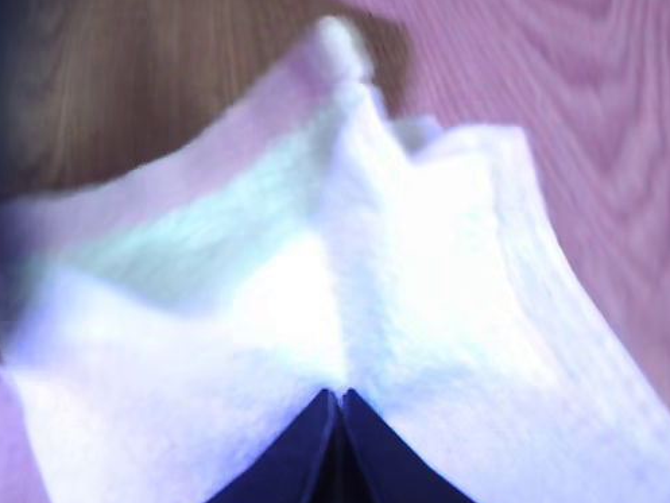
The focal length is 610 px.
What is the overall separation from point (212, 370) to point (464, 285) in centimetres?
6.6

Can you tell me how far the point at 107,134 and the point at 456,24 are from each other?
0.368 ft

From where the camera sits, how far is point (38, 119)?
17.0 centimetres

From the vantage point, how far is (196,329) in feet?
0.466

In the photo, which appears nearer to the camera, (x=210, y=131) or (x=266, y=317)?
(x=266, y=317)

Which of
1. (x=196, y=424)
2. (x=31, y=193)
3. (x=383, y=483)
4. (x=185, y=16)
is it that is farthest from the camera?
(x=185, y=16)

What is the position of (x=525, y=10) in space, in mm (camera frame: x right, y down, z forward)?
(61, -78, 203)

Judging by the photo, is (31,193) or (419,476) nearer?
(419,476)

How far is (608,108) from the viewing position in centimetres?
18.9

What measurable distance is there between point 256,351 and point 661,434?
9.9 centimetres

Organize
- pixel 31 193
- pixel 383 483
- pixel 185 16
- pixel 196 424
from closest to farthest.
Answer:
1. pixel 383 483
2. pixel 196 424
3. pixel 31 193
4. pixel 185 16

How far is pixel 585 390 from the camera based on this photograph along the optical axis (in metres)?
0.149

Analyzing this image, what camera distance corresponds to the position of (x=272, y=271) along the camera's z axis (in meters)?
0.151

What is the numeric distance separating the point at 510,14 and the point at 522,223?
77 mm

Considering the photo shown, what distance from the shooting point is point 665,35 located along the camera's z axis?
20.3 centimetres

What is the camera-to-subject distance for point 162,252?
152 mm

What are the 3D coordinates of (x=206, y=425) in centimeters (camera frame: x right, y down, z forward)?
(-2.8, 3.9, 13.3)

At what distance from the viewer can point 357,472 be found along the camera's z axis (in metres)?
0.100

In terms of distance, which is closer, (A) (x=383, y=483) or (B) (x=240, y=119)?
(A) (x=383, y=483)

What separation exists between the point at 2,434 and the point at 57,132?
81 mm

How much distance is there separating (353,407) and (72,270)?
0.254 ft

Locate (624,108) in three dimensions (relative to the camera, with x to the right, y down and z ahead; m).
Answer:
(0.088, -0.043, 0.189)

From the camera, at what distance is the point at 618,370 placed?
153mm
